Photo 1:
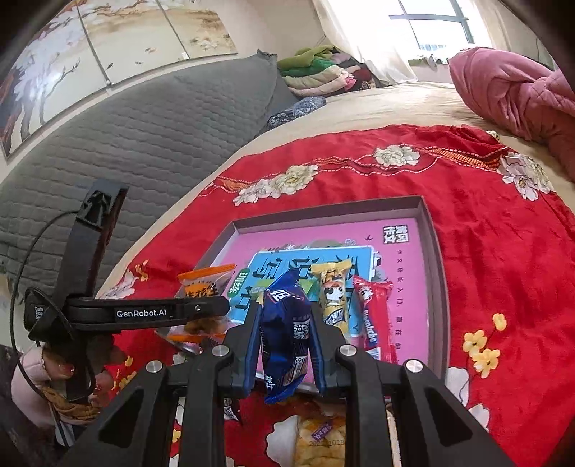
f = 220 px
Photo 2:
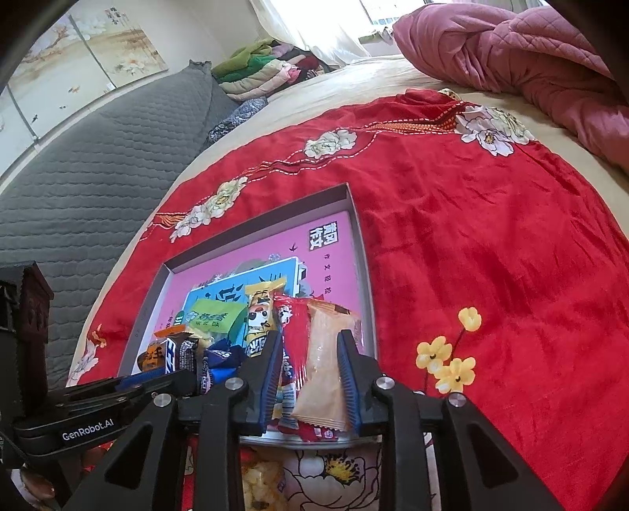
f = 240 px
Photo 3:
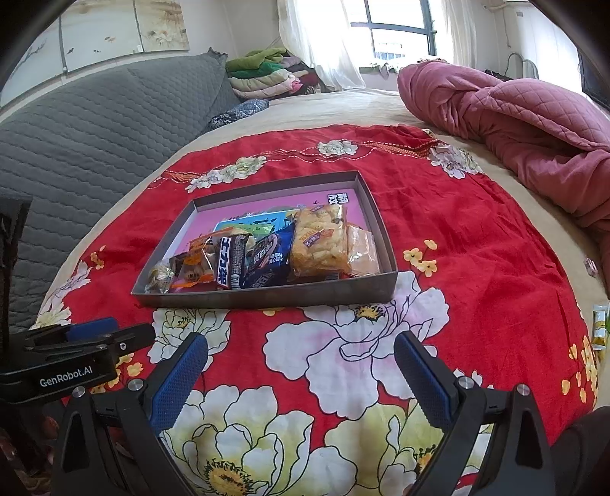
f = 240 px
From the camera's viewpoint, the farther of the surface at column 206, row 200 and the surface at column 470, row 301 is the surface at column 206, row 200.
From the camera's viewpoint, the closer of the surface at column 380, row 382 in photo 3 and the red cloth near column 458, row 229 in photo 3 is the surface at column 380, row 382 in photo 3.
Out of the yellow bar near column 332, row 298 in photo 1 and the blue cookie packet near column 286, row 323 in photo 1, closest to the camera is the blue cookie packet.
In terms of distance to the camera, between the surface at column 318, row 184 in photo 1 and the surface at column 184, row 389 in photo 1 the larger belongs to the surface at column 318, row 184 in photo 1.
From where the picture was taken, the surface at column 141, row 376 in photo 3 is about 181 millimeters away.
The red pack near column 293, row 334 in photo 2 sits 153 millimeters from the camera.
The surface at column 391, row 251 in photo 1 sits 224 millimeters from the camera.
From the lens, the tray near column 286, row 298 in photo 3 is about 211 millimeters away.
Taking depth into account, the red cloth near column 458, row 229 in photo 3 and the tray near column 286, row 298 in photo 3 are 239 millimeters apart.
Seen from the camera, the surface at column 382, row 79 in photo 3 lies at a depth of 1935 millimeters.
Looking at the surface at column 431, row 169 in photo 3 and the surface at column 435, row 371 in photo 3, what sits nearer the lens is the surface at column 435, row 371 in photo 3.
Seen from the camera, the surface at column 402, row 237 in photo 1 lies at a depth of 230 millimeters.
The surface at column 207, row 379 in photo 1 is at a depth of 62 millimeters.
